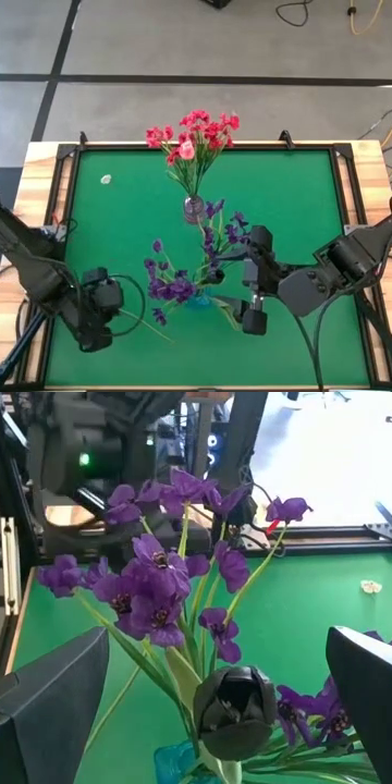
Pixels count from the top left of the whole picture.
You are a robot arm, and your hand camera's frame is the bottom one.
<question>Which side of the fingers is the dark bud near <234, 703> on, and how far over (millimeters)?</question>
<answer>right: 6 millimeters</answer>
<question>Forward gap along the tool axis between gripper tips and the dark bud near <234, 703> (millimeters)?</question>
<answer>17 millimeters</answer>
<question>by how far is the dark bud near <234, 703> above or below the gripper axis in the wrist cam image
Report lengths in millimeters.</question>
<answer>down: 36 millimeters</answer>
